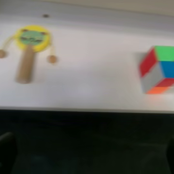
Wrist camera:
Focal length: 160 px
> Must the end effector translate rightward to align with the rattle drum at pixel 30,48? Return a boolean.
False
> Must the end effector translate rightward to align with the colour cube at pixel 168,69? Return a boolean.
True
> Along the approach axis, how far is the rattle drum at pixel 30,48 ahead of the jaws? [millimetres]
150 millimetres
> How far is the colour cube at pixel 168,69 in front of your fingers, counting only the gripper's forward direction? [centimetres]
10.9 centimetres
